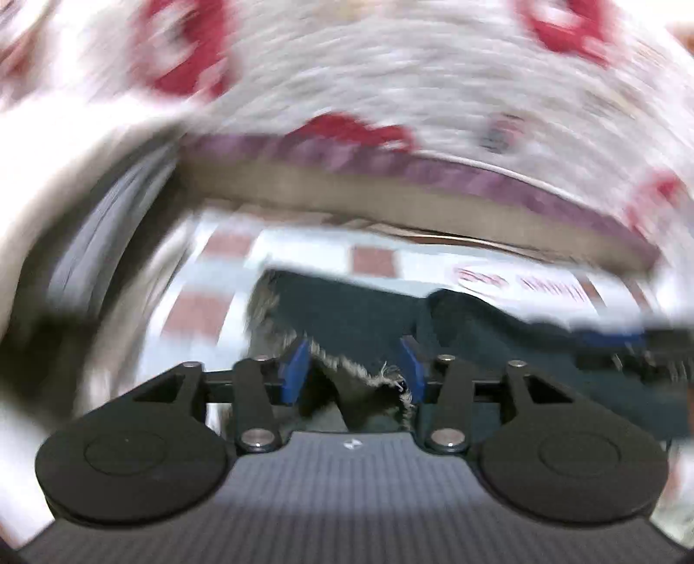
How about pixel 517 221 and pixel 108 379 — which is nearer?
pixel 108 379

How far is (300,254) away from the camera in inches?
16.51

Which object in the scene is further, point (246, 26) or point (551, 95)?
point (551, 95)

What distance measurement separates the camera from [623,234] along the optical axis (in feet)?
1.718

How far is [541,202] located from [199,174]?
577 millimetres

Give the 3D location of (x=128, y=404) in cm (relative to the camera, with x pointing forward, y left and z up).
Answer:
(6.5, 5.5, -3.2)

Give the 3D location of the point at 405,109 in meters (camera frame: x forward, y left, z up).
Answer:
(0.417, -0.077, 0.233)

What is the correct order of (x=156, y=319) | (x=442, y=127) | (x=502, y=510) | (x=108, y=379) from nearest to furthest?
1. (x=502, y=510)
2. (x=108, y=379)
3. (x=156, y=319)
4. (x=442, y=127)

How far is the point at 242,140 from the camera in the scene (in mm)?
425

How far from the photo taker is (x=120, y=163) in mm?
250

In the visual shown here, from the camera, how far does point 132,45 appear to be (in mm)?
310

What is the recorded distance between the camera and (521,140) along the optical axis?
0.447m

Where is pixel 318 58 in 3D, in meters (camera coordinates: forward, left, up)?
(0.364, 0.042, 0.284)

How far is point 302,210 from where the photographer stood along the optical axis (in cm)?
49.8

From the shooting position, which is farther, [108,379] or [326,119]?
[326,119]

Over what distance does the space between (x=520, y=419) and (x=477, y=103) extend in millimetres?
473

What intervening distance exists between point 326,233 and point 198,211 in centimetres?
19.4

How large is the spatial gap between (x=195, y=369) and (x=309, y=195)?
16.91 inches

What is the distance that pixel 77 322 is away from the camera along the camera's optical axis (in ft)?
0.687

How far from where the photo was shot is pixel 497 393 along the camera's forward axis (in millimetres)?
90

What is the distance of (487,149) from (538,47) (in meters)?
0.196

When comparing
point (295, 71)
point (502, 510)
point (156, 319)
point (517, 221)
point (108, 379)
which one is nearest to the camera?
point (502, 510)

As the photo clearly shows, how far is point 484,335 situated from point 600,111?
46.8 cm
